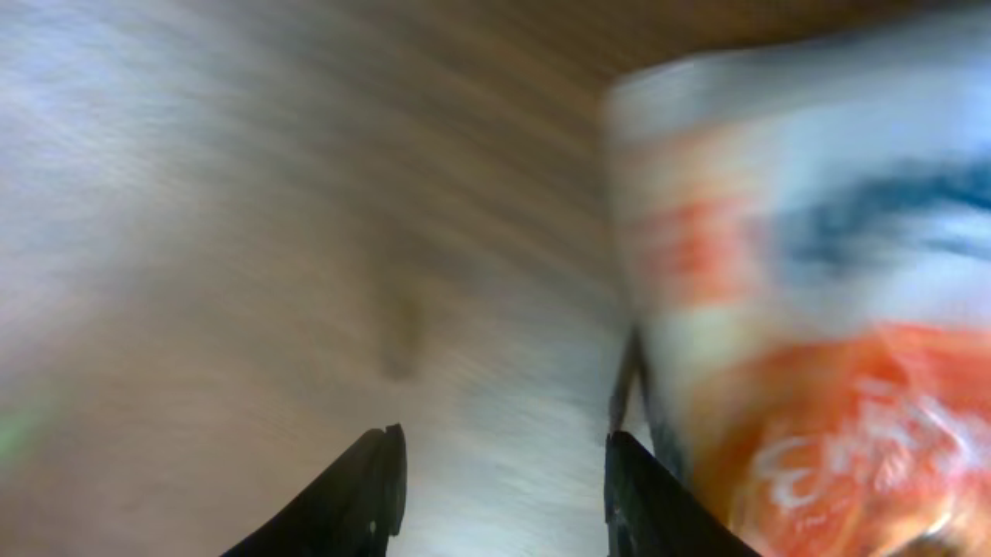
The planar move that aligns the end effector with the packet is 38 millimetres right and 60 millimetres up.
From the viewpoint of this photo, the packet is 61 millimetres away.
